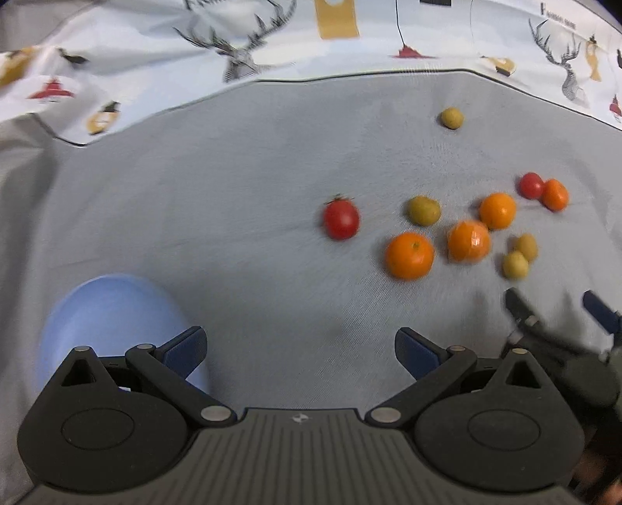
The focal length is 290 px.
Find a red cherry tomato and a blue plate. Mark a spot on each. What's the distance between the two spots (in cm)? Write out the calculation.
Red cherry tomato: at (341, 218), depth: about 22.4 cm
Blue plate: at (104, 315), depth: about 21.5 cm
Difference across the image: about 22.6 cm
Depth difference = 22.4 - 21.5 = 0.9 cm
Total distance = sqrt(difference across the image^2 + depth difference^2) = sqrt(22.6^2 + 0.9^2) = 22.6 cm
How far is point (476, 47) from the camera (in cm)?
31.2
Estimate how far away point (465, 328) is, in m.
0.201
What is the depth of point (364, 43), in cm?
33.5
